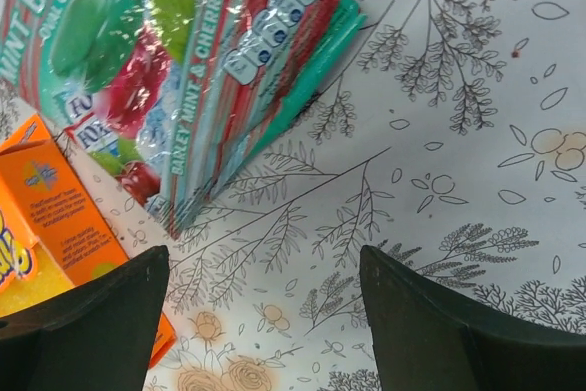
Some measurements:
Looking down the gripper's axis, how far ahead of the tips is the orange box at x=16, y=231?

around 3.2 centimeters

In the photo, does the orange box at x=16, y=231 appear to the left of the hand? Write 1 for yes and 0 for no.

1

